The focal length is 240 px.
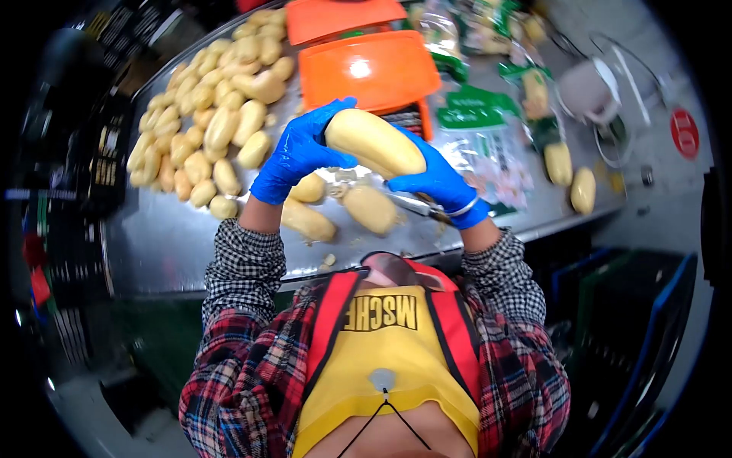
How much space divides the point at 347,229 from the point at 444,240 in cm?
23.4

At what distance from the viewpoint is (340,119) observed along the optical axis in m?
0.274

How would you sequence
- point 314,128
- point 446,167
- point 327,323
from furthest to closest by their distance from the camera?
point 446,167, point 314,128, point 327,323

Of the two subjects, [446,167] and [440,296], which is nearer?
[440,296]

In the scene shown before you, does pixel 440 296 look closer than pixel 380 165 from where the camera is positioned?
Yes

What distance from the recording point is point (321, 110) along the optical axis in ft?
0.889

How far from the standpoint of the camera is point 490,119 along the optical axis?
20.42 inches

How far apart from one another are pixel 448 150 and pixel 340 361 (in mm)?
514

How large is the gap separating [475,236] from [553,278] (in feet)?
2.122

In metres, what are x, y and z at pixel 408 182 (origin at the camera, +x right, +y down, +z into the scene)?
(0.058, -0.056, 0.288)

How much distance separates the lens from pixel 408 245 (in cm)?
53.9

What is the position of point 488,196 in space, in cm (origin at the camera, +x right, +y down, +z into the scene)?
(31.1, -7.6, 51.8)

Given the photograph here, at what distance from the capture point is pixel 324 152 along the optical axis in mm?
280

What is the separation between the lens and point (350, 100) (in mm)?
297

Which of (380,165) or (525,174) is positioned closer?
(380,165)

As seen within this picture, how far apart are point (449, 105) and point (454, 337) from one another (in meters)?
0.555

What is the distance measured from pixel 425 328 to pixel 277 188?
24.9 centimetres

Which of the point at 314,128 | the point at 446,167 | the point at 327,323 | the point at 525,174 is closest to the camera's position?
the point at 327,323

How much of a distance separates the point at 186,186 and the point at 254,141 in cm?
28.1

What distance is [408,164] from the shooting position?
28.9 cm

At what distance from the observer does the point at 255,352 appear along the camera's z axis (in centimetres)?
18.5

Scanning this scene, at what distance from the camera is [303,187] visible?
0.514 m

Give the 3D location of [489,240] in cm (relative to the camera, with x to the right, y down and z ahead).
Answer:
(18.7, 2.0, 31.0)
